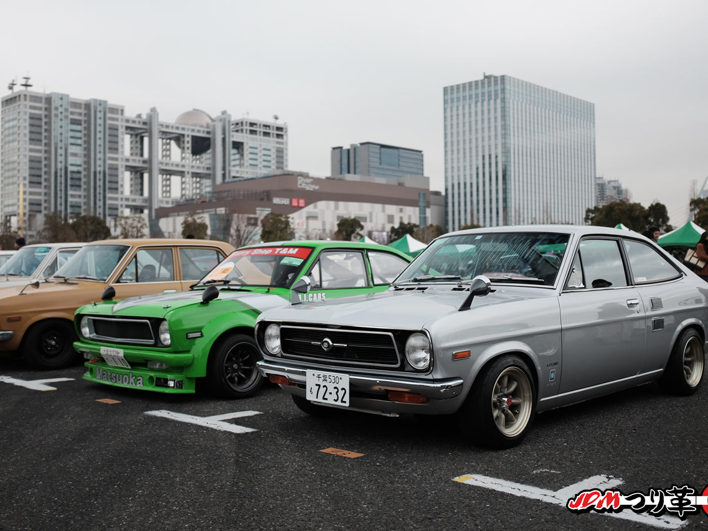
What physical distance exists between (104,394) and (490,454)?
4218 mm

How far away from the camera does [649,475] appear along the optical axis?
3.76 m

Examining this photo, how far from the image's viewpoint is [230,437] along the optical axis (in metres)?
4.85

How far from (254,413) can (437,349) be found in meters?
2.30

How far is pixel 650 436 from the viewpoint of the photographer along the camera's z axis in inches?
182

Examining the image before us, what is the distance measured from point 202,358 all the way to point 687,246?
95.9 feet

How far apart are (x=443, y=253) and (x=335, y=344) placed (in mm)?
1606

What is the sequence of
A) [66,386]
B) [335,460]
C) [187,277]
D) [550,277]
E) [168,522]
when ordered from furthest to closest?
1. [187,277]
2. [66,386]
3. [550,277]
4. [335,460]
5. [168,522]

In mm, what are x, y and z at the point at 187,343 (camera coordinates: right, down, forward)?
(-1509, 707, 6008)

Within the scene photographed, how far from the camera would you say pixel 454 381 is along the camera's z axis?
13.1 ft

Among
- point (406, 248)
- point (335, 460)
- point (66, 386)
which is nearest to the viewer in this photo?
point (335, 460)

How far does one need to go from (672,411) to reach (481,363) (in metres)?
2.27

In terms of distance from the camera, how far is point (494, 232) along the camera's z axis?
18.1 feet

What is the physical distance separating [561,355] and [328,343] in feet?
5.37

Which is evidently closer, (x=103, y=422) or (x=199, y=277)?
(x=103, y=422)

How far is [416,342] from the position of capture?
161 inches

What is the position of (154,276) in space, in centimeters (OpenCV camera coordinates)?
(-262, 14, 869)

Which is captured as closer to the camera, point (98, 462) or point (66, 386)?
point (98, 462)

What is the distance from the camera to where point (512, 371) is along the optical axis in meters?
4.39

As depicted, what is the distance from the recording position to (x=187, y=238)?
10.1 m

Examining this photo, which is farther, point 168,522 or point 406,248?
point 406,248

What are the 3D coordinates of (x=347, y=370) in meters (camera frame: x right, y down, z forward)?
(-0.05, 0.69, 4.35)

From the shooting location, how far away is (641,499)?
3.40 m
